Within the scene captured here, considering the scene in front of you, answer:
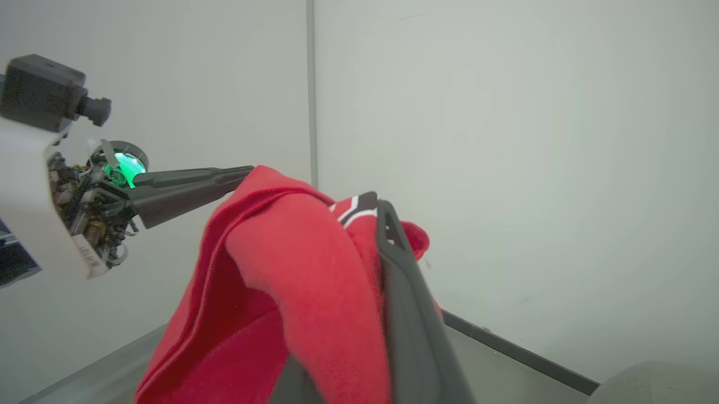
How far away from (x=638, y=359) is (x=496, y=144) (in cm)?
55.8

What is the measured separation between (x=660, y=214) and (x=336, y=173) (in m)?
0.818

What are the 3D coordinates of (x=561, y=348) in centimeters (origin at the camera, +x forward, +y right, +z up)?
(66.9, 50.4, -36.9)

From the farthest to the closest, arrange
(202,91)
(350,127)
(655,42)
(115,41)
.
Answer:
(350,127) > (202,91) > (115,41) > (655,42)

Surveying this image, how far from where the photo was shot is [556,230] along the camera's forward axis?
2.024 feet

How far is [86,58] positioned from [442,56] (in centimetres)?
75.0

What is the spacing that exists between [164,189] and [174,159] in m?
0.589

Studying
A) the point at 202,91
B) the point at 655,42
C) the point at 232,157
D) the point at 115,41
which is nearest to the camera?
the point at 655,42

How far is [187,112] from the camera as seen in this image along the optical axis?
0.680 m

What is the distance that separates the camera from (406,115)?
2.531 feet

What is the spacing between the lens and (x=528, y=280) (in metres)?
0.679

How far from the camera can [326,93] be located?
3.039 ft

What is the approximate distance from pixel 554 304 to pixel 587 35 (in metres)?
0.584

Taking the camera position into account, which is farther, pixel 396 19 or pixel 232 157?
pixel 232 157

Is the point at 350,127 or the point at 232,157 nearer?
the point at 232,157

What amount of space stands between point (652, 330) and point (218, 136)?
3.642 feet

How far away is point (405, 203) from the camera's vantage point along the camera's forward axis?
0.841 m

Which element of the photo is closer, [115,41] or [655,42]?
[655,42]

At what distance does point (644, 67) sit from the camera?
466 millimetres

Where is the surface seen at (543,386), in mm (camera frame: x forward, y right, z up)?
(703, 483, -489)

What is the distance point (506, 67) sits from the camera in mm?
599

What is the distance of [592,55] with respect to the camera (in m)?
0.506

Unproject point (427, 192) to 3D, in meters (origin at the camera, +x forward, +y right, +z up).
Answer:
(0.789, 0.197, 0.022)
